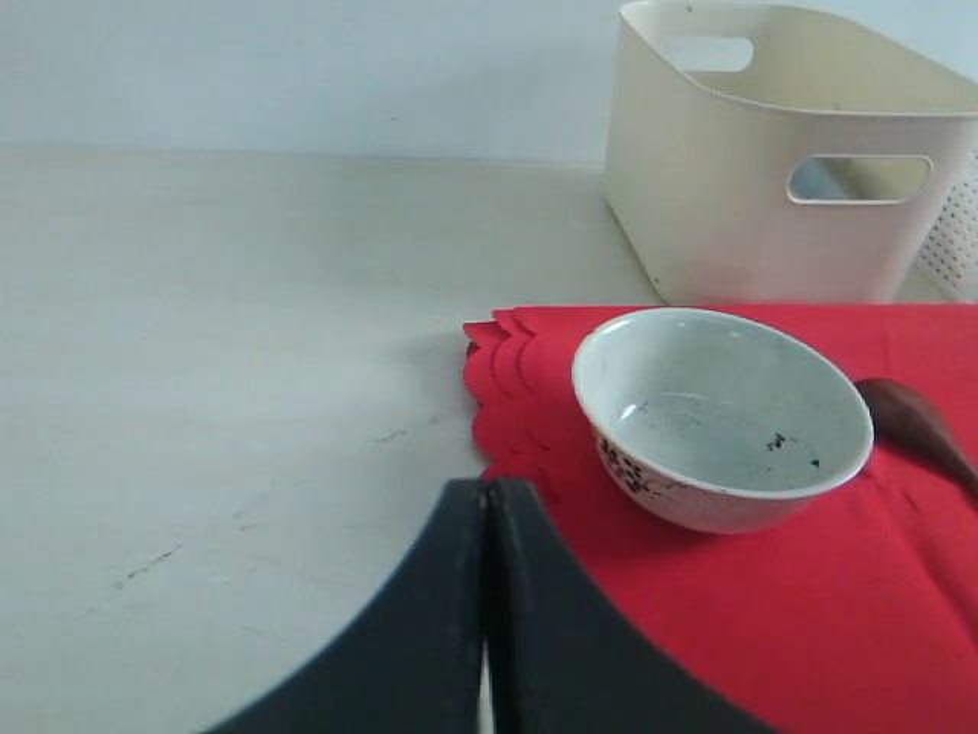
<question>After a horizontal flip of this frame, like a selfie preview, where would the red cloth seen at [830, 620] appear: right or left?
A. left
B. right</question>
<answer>A</answer>
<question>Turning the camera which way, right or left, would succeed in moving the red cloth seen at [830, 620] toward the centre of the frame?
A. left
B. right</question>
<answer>B</answer>
